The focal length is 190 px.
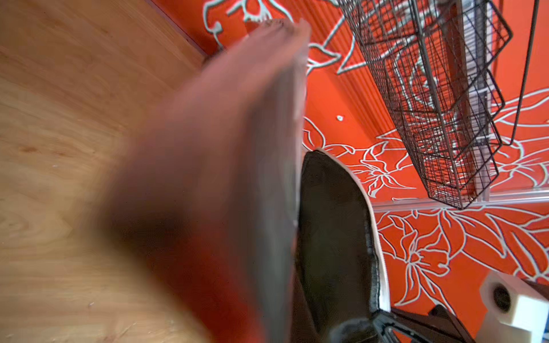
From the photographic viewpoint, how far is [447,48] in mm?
322

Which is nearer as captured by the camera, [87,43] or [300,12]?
[87,43]

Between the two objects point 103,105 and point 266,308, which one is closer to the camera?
point 266,308

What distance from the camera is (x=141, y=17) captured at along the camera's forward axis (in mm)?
306

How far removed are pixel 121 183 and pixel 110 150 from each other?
4.2 centimetres

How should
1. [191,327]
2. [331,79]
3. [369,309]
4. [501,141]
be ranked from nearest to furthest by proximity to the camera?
[369,309] < [191,327] < [331,79] < [501,141]

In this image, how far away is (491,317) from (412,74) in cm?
36.1

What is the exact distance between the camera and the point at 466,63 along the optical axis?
0.319 m

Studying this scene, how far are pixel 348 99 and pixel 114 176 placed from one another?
1.502 feet

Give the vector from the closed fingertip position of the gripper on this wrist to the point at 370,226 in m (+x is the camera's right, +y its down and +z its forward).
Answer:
(0.093, 0.007, 0.100)

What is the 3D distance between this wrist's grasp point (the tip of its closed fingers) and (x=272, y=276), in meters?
0.034

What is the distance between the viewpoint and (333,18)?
0.325 meters

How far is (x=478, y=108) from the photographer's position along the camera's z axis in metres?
0.376

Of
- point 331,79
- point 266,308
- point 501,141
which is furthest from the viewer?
point 501,141

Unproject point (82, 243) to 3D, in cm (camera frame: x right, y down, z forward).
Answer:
(-21.7, 8.1, 21.2)

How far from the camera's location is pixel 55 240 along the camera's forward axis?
19.8 cm

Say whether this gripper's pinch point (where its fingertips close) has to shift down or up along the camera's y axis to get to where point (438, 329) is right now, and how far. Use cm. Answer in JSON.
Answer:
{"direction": "down", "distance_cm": 10.0}

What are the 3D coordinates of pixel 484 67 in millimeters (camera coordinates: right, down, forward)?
(329, -146, 308)

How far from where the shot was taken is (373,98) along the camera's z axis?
441mm

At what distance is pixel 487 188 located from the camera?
0.625 m

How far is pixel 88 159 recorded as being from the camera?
0.229 m

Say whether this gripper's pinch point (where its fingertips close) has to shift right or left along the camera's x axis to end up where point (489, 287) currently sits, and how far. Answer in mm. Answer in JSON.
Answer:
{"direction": "right", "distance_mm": 198}

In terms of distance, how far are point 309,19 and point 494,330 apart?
43.8 centimetres

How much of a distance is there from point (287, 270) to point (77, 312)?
242 millimetres

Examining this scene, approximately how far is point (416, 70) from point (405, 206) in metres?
0.647

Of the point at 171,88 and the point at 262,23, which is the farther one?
the point at 262,23

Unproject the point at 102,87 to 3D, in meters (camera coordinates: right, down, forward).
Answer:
(-0.232, -0.094, 0.252)
